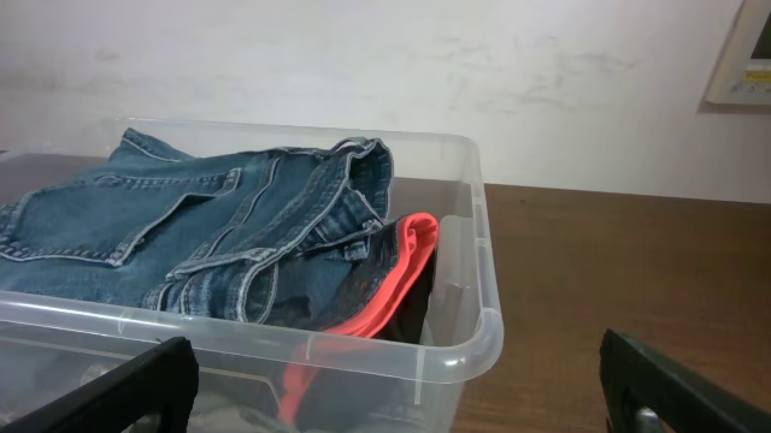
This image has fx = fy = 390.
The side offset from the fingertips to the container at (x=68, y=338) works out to 0.136m left.
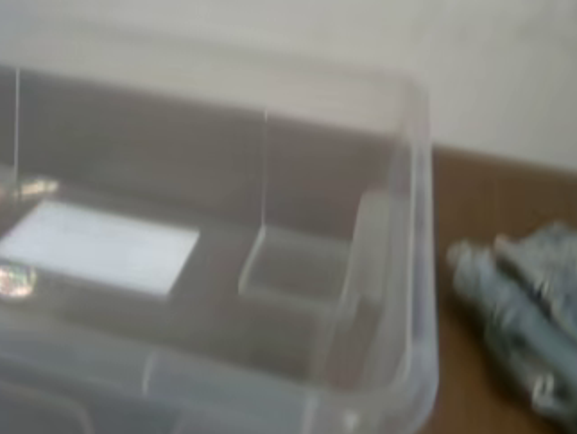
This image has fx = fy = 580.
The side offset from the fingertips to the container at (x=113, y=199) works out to 0.116m left.
